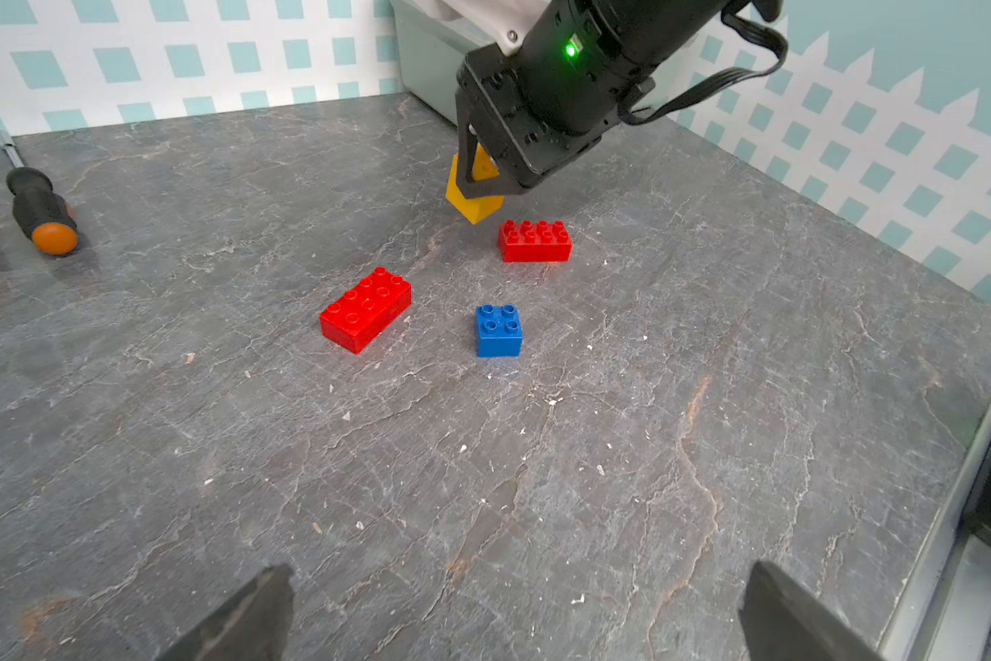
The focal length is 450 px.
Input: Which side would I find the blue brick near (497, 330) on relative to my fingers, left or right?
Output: left
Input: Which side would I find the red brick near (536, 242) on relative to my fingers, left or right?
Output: right
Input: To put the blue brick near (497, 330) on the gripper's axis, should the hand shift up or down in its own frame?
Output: down
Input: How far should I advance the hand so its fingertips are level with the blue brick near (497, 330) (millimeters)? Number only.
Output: 233
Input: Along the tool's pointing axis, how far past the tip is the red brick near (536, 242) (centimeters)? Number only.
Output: 34.0
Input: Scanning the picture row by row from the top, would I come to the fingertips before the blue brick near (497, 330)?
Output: no
